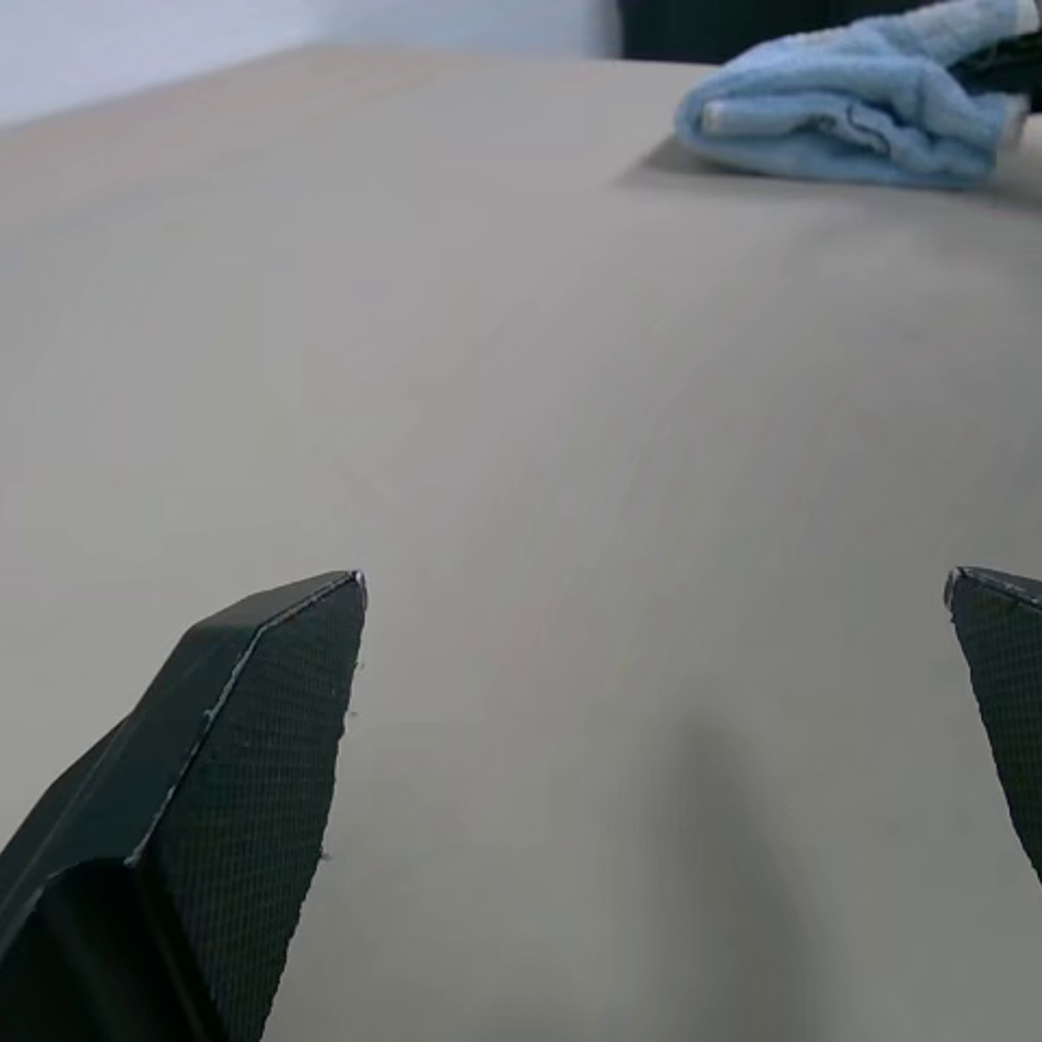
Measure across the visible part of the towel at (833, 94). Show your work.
Physical size: about 13.3 cm
Endpoints: (689, 94), (1001, 94)
Size in pixels = 1001 - 689 = 312 px
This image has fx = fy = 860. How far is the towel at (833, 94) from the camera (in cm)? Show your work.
Depth = focal length * physical size / size in pixels = 860 * 13.3 / 312 = 36.7 cm
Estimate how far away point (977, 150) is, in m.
0.363
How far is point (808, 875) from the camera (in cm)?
12.3
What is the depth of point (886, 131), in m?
0.366
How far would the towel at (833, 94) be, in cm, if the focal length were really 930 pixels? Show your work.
Depth = focal length * physical size / size in pixels = 930 * 13.3 / 312 = 39.6 cm
